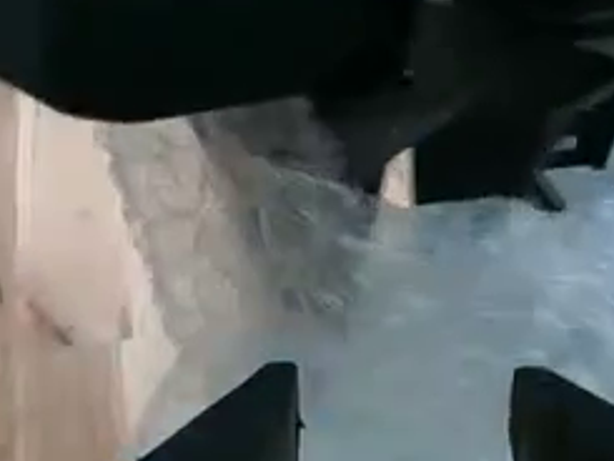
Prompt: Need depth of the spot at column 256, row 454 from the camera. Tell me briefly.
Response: Depth: 0.077 metres.

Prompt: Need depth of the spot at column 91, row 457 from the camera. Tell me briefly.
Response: Depth: 0.262 metres.

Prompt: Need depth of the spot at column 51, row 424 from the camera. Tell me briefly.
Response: Depth: 0.270 metres.

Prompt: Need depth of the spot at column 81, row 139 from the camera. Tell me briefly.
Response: Depth: 0.389 metres.

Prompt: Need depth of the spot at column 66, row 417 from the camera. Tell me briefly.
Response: Depth: 0.273 metres.

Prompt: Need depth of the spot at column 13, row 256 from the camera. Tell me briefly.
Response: Depth: 0.328 metres.

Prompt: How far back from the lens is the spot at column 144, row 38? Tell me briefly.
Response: Approximately 0.094 metres.

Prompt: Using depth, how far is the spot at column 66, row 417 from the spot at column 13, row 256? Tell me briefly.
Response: 0.084 metres

